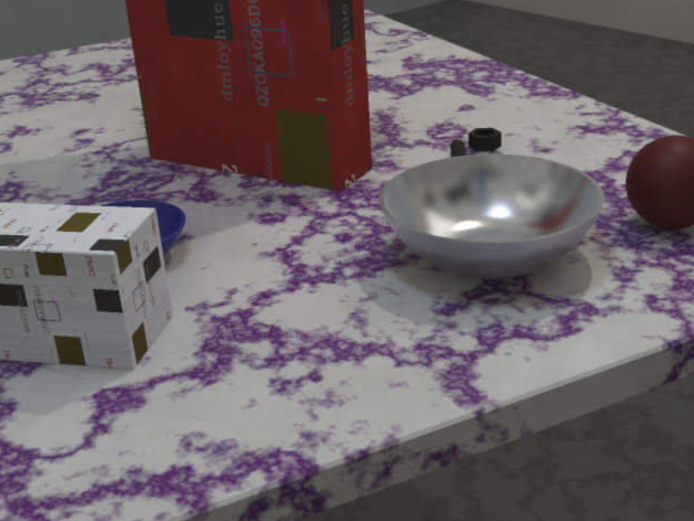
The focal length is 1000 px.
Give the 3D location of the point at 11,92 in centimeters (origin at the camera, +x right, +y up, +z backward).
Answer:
(-39.1, 19.6, -116.2)

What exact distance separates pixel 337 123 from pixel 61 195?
253mm

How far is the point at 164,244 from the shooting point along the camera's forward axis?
2.329 ft

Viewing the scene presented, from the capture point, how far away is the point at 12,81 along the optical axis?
3.948ft

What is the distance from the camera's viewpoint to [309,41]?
78.9 cm

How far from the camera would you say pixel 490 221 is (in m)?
0.751

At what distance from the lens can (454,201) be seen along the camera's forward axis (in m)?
0.756

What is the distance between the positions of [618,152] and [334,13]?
0.283 metres

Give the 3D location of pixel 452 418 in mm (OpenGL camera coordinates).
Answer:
(58, -86, -546)

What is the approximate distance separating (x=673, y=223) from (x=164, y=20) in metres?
0.450

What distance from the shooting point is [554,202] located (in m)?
0.733

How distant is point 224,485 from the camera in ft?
1.665

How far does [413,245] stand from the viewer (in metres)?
0.665

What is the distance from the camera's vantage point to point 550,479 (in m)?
1.464

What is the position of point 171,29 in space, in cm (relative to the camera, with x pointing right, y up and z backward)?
(-15.0, 19.8, -85.6)

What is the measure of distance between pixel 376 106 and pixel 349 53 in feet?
0.745

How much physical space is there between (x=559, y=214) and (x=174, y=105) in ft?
1.197

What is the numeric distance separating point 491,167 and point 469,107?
265 mm
